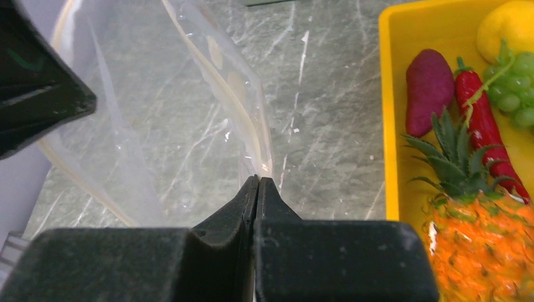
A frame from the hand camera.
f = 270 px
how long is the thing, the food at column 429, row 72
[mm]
100
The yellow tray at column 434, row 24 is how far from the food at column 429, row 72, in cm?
8.4
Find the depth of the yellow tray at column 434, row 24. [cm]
35.0
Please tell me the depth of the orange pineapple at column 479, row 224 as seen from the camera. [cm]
21.9
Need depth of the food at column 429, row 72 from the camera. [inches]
12.4
